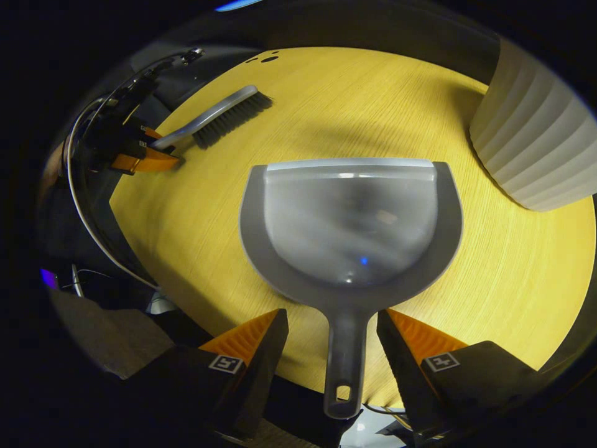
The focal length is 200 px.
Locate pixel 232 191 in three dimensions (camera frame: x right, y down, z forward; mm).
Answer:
(-88, -48, 252)

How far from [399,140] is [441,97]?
0.184 m

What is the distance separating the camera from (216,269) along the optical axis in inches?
8.99

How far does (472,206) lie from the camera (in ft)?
0.541

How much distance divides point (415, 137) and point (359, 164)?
115 mm

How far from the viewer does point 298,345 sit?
7.09 inches

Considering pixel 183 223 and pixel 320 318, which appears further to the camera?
pixel 183 223

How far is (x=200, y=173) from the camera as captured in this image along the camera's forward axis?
0.277 meters

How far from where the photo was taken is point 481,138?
14.2 centimetres

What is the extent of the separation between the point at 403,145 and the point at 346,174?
104mm

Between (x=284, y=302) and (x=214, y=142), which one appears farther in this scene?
(x=214, y=142)

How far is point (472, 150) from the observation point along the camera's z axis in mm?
180

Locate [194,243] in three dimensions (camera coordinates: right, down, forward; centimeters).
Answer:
(-14.4, 2.9, 24.7)

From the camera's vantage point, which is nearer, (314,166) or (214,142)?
(314,166)

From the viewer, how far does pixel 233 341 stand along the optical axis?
0.312ft

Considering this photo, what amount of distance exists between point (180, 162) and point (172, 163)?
6.1 centimetres

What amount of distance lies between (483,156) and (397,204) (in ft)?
0.496

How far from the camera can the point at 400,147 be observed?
0.692 feet

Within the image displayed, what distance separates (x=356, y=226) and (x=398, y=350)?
13.3 centimetres

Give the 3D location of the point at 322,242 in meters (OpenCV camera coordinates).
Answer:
(0.023, 0.021, 0.193)

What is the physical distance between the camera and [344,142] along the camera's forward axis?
0.767ft
